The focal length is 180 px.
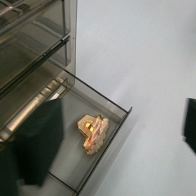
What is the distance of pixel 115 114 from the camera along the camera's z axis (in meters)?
0.177

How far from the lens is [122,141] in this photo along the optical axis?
0.558 feet

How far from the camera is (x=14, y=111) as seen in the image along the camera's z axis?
124 mm

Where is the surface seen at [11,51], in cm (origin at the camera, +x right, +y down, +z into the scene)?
(-4.3, -2.3, 9.1)

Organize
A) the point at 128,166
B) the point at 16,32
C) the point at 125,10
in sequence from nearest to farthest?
the point at 16,32, the point at 128,166, the point at 125,10

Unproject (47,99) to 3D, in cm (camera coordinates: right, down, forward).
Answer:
(-4.8, 0.1, 17.3)

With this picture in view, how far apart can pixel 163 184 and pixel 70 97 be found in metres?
0.120

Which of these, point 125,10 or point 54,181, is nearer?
point 54,181

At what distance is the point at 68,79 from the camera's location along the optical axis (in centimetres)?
16.9

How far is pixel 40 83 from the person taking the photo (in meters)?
0.133

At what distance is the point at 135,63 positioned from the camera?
0.219m

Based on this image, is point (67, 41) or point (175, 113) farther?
point (175, 113)

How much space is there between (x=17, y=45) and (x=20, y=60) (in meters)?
0.011

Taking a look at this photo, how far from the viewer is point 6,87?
0.339 feet

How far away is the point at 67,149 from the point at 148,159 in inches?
2.98

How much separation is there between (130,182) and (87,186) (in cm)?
3.8

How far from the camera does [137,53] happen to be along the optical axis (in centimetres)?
22.7

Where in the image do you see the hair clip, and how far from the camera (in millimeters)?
[93,133], 160 millimeters

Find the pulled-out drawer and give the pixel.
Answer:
(115, 122)
